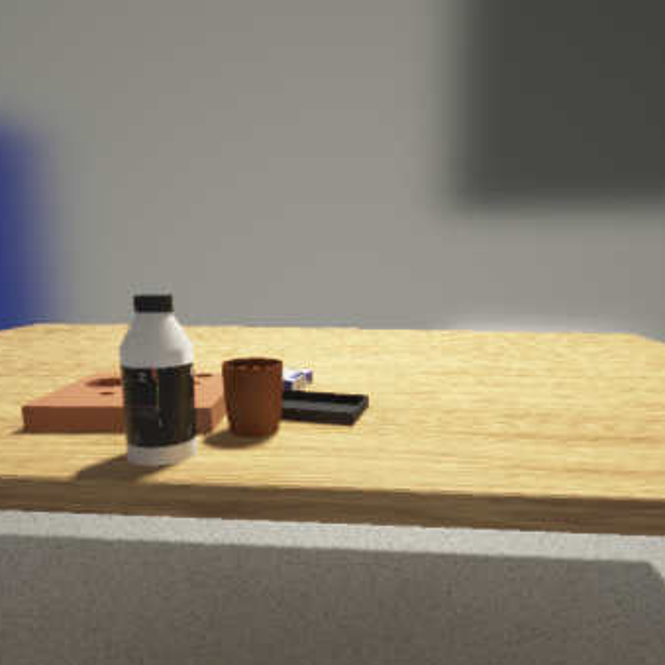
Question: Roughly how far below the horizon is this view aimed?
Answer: 7 deg.

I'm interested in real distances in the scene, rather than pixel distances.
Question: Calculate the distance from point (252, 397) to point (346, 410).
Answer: 133 mm.

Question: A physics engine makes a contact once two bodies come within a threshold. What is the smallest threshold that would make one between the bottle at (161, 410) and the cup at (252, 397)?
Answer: 38 mm.

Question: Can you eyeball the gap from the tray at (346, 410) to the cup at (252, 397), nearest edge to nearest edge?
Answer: 12 mm.

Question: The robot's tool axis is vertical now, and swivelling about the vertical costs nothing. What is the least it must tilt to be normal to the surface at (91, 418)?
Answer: 90 deg.

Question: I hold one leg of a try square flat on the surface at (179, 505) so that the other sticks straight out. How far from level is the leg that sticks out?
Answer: 1 deg.

